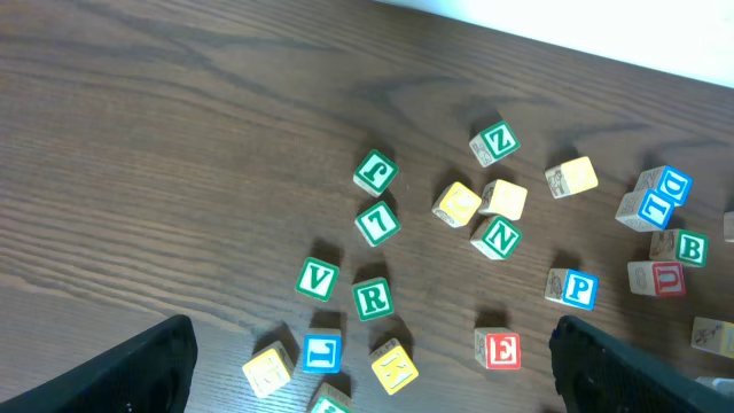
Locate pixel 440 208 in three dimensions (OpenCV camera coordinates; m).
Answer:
(0.064, 0.001, 0.336)

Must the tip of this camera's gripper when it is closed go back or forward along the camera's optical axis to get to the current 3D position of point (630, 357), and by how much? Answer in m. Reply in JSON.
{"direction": "back", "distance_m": 0.025}

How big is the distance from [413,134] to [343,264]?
0.478 feet

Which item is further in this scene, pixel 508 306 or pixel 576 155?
pixel 576 155

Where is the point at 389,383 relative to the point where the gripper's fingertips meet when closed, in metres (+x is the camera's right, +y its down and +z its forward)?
(0.017, 0.114, 0.215)

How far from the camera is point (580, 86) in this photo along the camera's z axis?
39.6cm

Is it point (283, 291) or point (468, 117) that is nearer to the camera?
point (283, 291)

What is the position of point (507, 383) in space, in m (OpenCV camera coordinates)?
(0.129, 0.166, 0.347)

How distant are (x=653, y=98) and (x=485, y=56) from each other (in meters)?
0.190

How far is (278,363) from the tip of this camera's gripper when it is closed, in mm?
242

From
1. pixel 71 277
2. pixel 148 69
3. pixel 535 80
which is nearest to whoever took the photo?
pixel 71 277

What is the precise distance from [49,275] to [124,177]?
107 millimetres

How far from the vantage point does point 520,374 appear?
0.349 m

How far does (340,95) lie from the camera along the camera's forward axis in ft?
1.228

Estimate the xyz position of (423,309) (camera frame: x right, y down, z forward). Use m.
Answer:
(0.051, 0.096, 0.351)

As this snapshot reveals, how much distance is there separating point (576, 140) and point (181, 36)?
418 mm

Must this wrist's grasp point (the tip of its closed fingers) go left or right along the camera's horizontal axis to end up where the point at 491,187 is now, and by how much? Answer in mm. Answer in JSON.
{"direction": "right", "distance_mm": 115}

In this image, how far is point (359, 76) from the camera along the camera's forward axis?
0.379 metres

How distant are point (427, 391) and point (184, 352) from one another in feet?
0.982

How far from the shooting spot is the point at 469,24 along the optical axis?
1.300 feet

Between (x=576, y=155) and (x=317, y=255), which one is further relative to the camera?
(x=576, y=155)

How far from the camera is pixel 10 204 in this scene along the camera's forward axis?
1.105 feet

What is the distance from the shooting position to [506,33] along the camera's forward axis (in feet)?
1.307

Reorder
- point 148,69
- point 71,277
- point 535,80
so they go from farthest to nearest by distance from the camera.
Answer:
1. point 535,80
2. point 148,69
3. point 71,277

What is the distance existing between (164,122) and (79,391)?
350mm

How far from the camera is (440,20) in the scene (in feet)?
1.295

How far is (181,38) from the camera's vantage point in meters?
0.371
